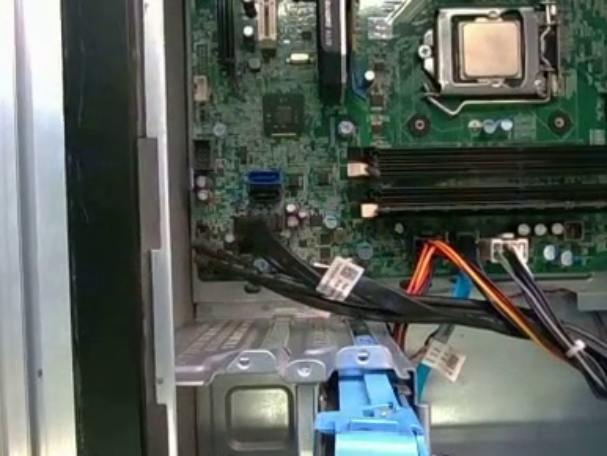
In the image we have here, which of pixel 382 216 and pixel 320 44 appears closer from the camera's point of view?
pixel 320 44

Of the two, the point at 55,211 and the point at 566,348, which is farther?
the point at 55,211

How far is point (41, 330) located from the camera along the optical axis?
1.143ft

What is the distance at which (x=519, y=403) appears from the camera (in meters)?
0.345

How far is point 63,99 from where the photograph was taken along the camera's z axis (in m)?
0.174

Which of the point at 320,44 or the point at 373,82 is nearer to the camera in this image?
the point at 320,44

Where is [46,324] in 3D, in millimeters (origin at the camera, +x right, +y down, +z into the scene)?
(-143, 54, 348)

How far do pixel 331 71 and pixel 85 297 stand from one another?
144 mm

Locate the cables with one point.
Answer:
(519,321)

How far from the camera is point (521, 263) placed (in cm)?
29.2

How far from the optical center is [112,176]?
173 millimetres

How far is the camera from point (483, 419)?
0.345 m

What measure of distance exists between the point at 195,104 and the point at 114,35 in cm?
15.7

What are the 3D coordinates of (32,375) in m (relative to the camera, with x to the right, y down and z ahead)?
(-0.151, 0.082, 0.348)

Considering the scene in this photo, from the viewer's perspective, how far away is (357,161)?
1.043 feet

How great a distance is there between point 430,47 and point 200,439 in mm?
246

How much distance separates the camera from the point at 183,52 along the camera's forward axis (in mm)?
328

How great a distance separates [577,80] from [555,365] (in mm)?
158
